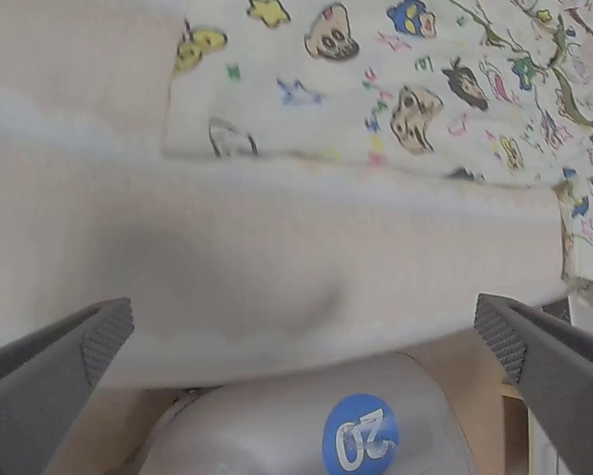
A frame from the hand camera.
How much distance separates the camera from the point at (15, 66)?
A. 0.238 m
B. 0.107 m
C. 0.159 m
B
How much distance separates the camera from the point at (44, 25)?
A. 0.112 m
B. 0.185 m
A
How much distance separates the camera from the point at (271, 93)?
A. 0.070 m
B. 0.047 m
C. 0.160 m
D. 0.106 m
C
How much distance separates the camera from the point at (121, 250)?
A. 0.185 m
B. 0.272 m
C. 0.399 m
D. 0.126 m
D
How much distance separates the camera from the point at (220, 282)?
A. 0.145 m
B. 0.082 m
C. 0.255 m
A
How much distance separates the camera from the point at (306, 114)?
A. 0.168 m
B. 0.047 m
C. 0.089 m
A
